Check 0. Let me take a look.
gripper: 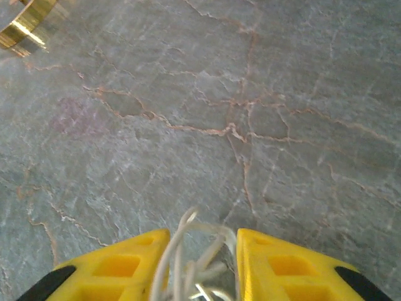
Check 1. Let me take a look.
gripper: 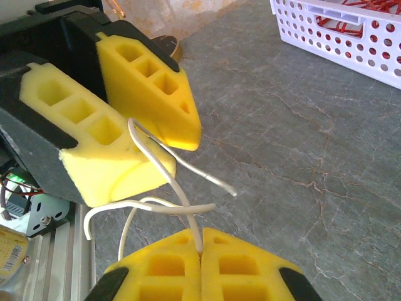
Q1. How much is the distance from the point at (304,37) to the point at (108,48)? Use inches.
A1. roughly 12.0 in

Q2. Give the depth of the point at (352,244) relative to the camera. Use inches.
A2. roughly 7.5 in

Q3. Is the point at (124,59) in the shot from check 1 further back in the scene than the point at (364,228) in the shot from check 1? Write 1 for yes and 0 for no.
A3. 0

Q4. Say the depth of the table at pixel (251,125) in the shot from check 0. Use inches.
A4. roughly 4.8 in

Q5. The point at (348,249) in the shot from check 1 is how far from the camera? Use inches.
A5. roughly 7.4 in

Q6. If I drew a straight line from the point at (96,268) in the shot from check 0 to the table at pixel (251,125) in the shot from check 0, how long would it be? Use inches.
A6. roughly 3.5 in

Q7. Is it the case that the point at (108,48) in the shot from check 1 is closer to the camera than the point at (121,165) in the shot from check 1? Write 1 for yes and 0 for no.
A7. 0

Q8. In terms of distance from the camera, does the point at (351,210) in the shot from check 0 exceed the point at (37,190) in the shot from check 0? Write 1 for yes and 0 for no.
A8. 0

